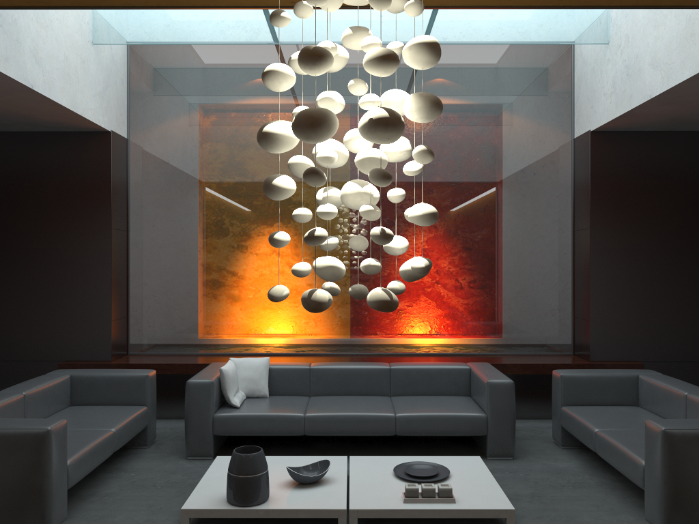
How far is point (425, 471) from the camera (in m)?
4.228
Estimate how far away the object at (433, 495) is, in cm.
379.2
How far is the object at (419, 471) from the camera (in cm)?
424.1
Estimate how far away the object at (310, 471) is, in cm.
409.5
